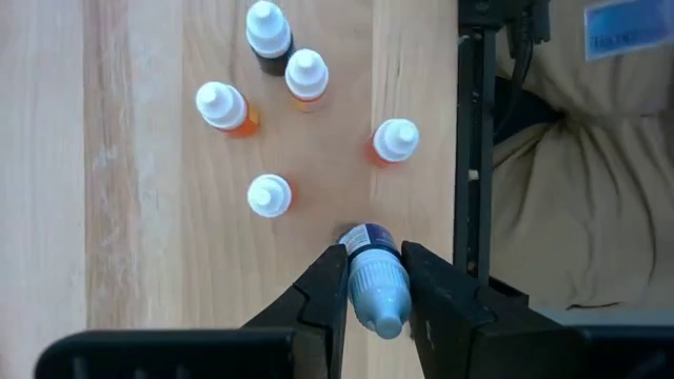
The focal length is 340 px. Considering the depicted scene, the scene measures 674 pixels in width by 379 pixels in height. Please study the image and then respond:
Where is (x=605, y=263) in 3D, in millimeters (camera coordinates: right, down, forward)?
(344, 90, 438)

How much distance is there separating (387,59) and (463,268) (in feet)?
0.375

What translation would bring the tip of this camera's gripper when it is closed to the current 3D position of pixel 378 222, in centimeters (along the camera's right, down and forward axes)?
(1.0, -0.5, 6.3)

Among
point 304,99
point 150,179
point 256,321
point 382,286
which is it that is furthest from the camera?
point 150,179

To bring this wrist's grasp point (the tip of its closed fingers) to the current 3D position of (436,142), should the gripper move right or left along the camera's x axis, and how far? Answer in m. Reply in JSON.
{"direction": "right", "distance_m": 0.039}

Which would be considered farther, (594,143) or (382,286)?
(594,143)

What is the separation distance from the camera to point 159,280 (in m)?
0.166

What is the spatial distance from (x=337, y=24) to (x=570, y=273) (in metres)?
0.463

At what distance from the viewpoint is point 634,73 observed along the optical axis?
420 millimetres

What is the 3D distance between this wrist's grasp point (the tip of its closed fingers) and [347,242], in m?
0.009

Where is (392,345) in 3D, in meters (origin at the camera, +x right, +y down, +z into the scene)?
(0.027, 0.078, 0.175)

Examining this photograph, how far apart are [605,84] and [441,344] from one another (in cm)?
52.7

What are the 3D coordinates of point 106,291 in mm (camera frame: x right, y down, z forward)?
(-113, 47, 165)

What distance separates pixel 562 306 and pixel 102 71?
1.974ft

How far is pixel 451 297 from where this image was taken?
2.73 inches

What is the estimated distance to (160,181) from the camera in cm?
16.4

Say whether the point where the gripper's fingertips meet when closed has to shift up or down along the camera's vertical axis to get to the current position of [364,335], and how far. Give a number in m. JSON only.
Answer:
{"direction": "down", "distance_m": 0.053}

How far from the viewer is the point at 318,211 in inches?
6.70

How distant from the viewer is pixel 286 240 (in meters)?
0.170

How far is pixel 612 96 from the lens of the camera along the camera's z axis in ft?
1.451

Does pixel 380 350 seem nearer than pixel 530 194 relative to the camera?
Yes

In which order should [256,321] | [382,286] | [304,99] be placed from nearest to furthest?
[256,321] → [382,286] → [304,99]

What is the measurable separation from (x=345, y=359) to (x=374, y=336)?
1.9 centimetres

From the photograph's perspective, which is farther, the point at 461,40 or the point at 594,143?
the point at 594,143

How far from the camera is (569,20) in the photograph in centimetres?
45.8

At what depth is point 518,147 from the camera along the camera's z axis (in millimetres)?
532
